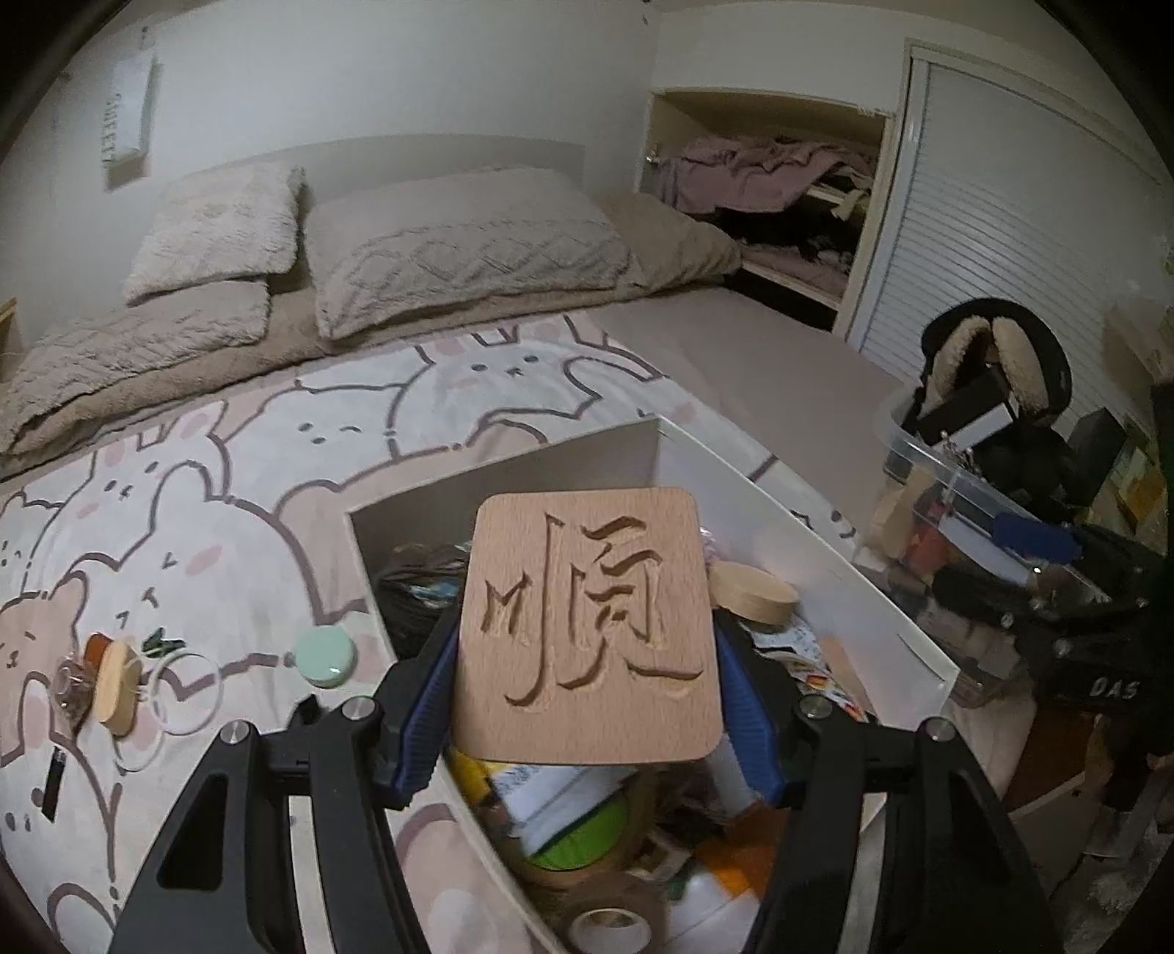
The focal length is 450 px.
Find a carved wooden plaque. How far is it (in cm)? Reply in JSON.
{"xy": [588, 657], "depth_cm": 9.8}
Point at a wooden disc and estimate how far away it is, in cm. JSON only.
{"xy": [748, 591], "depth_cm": 26.6}
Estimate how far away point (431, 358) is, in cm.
65.4
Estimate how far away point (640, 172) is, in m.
1.18
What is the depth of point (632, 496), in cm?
12.4
